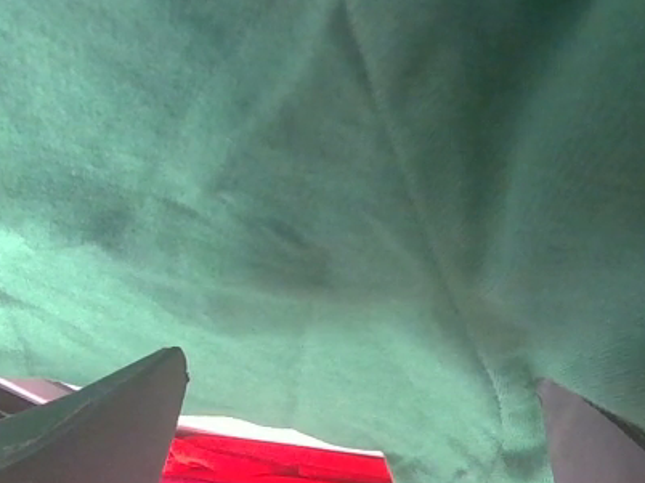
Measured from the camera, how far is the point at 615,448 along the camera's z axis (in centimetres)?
9.7

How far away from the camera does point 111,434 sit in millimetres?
98

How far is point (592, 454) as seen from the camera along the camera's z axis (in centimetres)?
10.4

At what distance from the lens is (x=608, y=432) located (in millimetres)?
99
